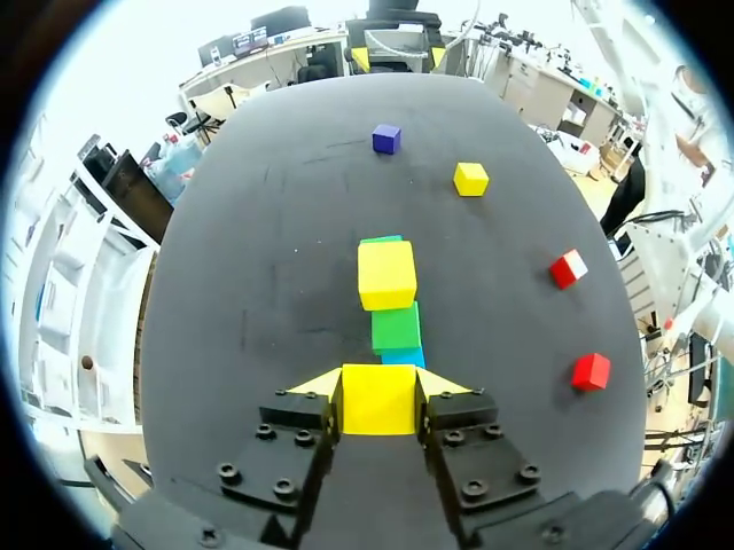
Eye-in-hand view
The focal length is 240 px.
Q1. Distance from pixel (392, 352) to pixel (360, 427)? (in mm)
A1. Around 63 mm, point to point.

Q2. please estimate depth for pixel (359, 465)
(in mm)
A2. 157 mm or so.

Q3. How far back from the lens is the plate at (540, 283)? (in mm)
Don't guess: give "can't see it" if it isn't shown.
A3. can't see it

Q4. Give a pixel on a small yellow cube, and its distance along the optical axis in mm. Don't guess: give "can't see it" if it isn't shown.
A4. (379, 401), 96 mm

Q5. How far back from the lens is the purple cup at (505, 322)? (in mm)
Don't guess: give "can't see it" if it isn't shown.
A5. can't see it

